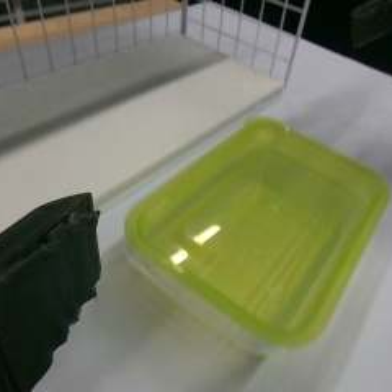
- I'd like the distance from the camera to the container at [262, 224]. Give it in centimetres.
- I'd say 25.5 cm.
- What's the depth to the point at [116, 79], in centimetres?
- Its depth is about 35.0 cm.
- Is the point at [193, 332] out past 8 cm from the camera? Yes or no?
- Yes.
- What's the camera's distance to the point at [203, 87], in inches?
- It's about 14.0 in away.
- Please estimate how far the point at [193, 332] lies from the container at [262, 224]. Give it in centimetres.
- Roughly 9.4 cm in a straight line.
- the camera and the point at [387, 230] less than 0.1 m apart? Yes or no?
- No.
